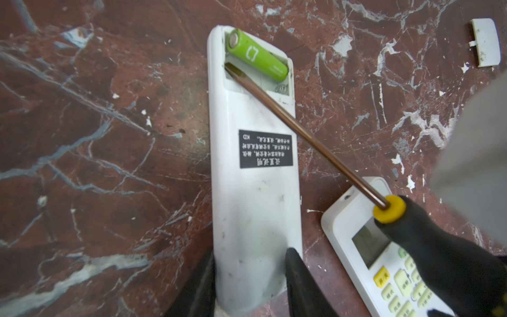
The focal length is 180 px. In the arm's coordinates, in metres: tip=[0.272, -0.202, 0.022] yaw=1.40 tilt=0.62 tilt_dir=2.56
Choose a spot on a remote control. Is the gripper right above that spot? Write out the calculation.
Remote control: pixel (255, 209)
Going straight down, the gripper lands at: (250, 260)
Gap right in the image ≈ -0.001 m
Gap up in the image ≈ 0.026 m
Image right, in the arm's axes = (cos(yaw), sin(yaw)) = (cos(1.40), sin(1.40)) = (0.170, 0.985)
Image up, in the arm's axes = (-sin(yaw), cos(yaw)) = (-0.985, 0.170)
Move = gap right · image right + gap up · image up = -0.001 · (0.170, 0.985) + 0.026 · (-0.985, 0.170) = (-0.026, 0.003) m
Target = tip + move = (0.272, -0.202) + (-0.026, 0.003) = (0.246, -0.199) m
Distance to move = √((-0.026)² + 0.003²) = 0.026 m
Lined up (within 0.02 m)? 0.026 ≥ 0.02, so no
